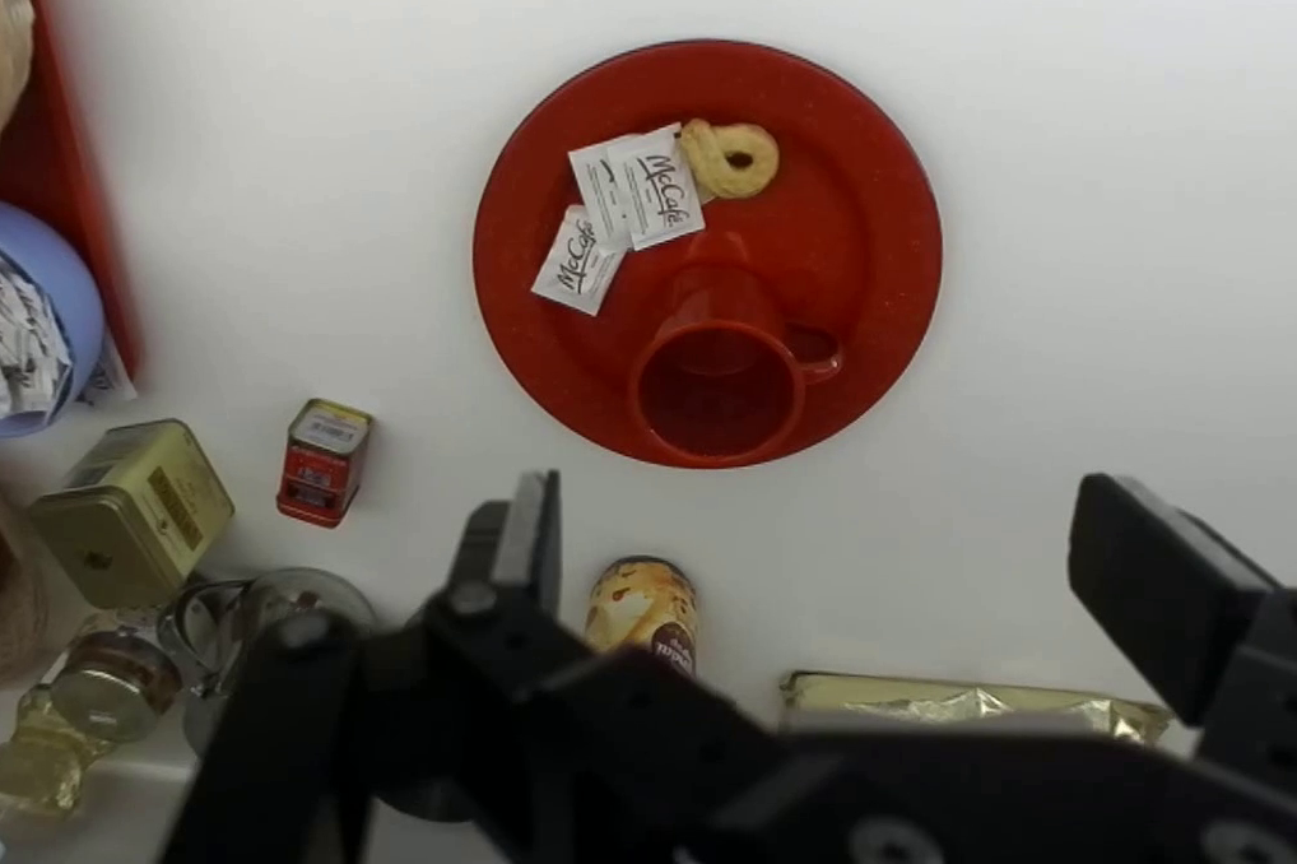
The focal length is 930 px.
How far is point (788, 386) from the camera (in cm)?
46.7
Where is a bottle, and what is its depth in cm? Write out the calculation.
Location: (642, 602)
Edges: (589, 595), (698, 621)
Apparent size = √((698 − 589)² + (621 − 595)²) = 112 px
True size ≈ 7.2 cm
Distance from the camera = focal length × true size / apparent size = 930 × 7.2 / 112 = 59.8 cm
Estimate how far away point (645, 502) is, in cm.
61.1
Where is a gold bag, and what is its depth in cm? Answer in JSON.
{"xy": [974, 706], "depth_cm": 67.4}
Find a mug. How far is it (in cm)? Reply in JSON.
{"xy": [725, 300], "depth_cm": 47.8}
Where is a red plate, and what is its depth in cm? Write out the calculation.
Location: (515, 315)
Edges: (474, 252), (940, 252)
Apparent size = 940 − 474 = 466 px
True size ≈ 24.6 cm
Distance from the camera = focal length × true size / apparent size = 930 × 24.6 / 466 = 49.1 cm
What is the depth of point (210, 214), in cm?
52.8
